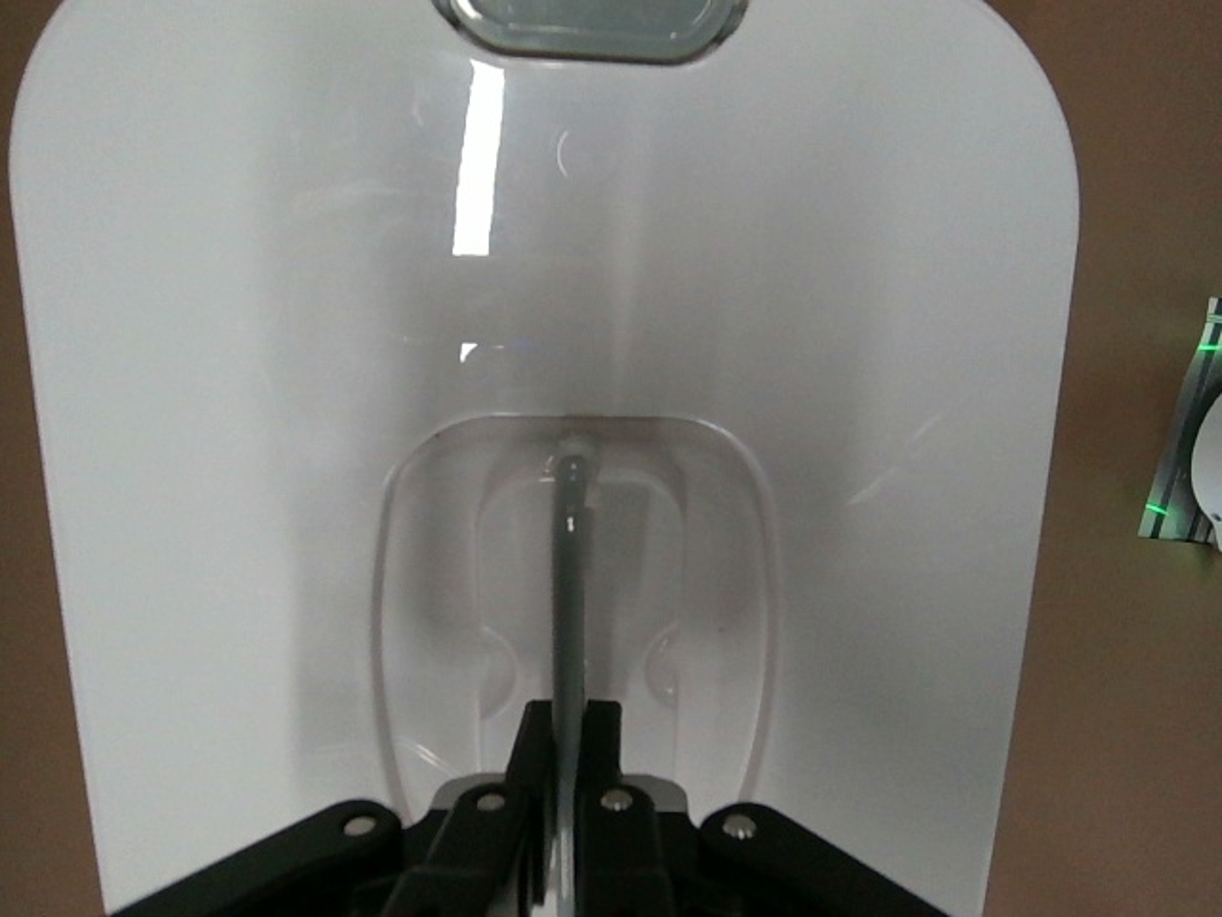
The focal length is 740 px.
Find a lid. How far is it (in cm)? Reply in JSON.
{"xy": [249, 383], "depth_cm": 17.7}
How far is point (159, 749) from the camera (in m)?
0.185
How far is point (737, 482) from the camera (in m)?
0.201
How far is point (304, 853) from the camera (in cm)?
10.2
